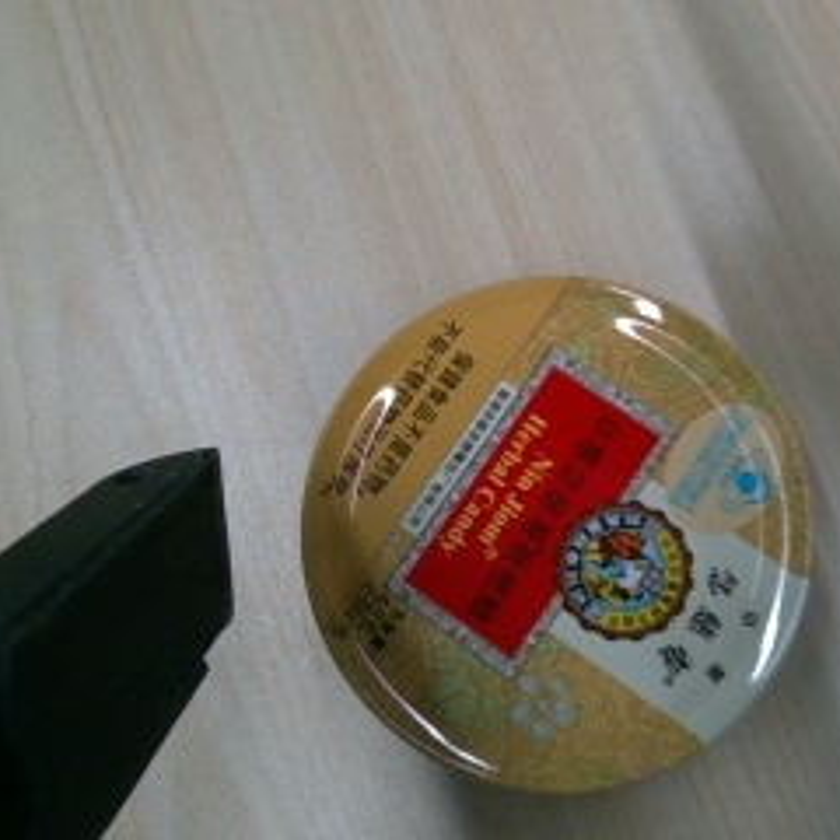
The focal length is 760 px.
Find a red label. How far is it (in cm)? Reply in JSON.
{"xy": [572, 449], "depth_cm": 10.6}
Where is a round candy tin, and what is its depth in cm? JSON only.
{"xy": [558, 526], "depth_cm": 10.4}
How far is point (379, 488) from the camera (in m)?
0.106
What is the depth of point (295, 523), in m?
0.129
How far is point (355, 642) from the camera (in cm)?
10.2
